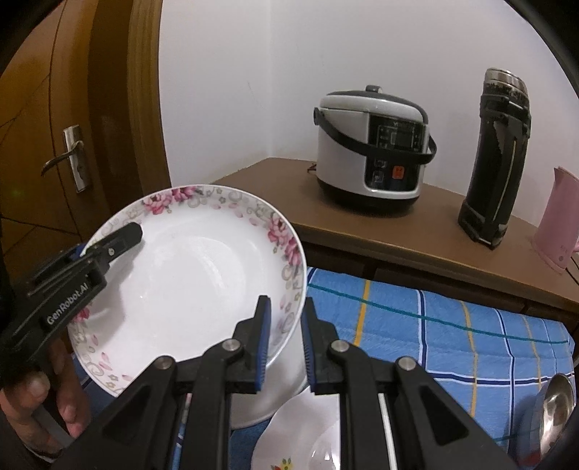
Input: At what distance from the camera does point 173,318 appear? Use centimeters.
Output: Looks like 13.4 centimeters.
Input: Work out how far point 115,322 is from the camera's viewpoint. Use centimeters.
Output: 11.7 centimeters from the camera.
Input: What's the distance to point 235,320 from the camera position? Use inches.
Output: Point 235,320 sits about 5.3 inches away.
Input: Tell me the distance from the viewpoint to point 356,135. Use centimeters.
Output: Somewhere near 28.2 centimeters.
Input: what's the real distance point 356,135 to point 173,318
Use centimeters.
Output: Approximately 31.8 centimeters.
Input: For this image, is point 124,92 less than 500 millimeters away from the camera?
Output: Yes.
